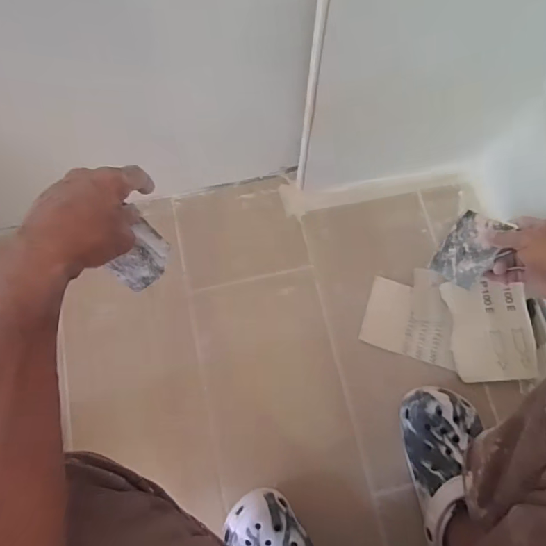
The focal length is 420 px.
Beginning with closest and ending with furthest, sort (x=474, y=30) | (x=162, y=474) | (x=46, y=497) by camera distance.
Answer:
(x=46, y=497)
(x=162, y=474)
(x=474, y=30)

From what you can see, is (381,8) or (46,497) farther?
(381,8)

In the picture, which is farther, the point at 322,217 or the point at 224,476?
the point at 322,217

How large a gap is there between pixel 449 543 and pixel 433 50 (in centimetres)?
68.8

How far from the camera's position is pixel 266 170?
730mm

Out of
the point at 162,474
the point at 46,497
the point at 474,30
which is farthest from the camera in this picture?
the point at 474,30

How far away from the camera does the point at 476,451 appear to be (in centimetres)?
46.5

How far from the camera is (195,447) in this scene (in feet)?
1.98

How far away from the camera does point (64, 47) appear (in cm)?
57.6

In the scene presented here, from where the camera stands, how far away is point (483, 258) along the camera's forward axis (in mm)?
555

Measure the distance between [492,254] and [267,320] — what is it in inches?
13.46

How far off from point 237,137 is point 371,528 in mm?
620

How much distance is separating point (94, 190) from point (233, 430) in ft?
1.43

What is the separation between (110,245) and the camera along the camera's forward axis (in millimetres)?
346

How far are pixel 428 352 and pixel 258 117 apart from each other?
1.530 ft

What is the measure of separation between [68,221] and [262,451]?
0.47m

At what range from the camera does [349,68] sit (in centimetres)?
70.0

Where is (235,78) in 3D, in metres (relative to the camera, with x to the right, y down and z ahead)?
(-0.061, -0.317, 0.678)

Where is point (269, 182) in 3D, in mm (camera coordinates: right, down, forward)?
(-7, -157, 724)

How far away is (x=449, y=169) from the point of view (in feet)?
2.34

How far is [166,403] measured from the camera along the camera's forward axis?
1.966 ft

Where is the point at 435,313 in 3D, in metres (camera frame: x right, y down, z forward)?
(0.250, 0.062, 0.654)
